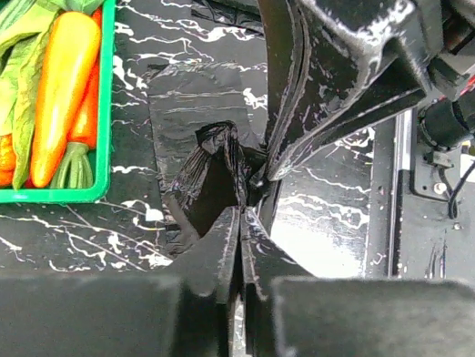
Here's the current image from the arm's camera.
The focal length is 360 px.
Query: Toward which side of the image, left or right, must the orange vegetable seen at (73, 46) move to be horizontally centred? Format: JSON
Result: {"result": "right"}
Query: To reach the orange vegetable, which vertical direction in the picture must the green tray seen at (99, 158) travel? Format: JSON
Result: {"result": "up"}
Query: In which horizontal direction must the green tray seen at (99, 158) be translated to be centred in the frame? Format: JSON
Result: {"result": "right"}
